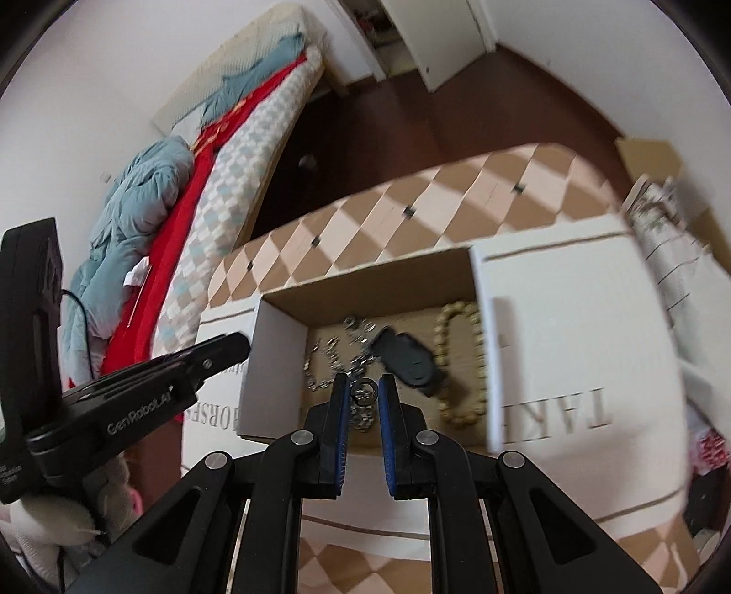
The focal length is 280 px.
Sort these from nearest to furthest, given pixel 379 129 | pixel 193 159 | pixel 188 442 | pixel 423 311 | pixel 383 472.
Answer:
pixel 383 472
pixel 423 311
pixel 188 442
pixel 193 159
pixel 379 129

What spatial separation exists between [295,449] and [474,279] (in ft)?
0.549

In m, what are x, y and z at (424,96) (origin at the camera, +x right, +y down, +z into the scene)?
(0.335, -1.184, 1.203)

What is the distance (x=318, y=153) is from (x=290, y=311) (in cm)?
142.3

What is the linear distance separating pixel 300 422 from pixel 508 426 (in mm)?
179

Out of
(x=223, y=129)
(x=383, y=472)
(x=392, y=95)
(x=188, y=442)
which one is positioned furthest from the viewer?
(x=392, y=95)

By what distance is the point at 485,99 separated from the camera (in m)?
0.985

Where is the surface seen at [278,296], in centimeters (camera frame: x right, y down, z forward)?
(-7.2, -1.2, 23.1)

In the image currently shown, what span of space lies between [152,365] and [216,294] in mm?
281

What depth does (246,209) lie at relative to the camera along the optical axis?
58.9cm

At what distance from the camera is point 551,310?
185 millimetres

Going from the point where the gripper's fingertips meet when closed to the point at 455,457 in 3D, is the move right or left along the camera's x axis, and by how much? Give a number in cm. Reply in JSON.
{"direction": "right", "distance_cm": 2.4}

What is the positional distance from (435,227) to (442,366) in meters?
0.137

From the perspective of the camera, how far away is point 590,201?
7.59 inches

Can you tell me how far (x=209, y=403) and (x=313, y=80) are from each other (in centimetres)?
150.0

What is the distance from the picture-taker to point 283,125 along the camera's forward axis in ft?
2.558

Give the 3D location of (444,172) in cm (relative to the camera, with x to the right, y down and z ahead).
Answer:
(9.4, -16.1, 28.9)

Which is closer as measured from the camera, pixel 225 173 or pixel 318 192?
pixel 225 173

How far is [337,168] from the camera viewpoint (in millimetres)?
1208

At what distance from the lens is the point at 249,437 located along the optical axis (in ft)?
0.620

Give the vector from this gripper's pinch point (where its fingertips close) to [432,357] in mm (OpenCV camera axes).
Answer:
(41, -8, 41)

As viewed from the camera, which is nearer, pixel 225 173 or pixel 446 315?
pixel 446 315

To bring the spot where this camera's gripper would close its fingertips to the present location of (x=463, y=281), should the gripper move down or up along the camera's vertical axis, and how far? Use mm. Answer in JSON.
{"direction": "up", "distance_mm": 58}

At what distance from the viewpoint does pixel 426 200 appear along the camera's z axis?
28.4cm

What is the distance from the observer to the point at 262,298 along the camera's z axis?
9.21 inches

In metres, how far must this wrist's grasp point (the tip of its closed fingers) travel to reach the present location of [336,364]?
0.128

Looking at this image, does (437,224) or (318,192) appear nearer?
(437,224)
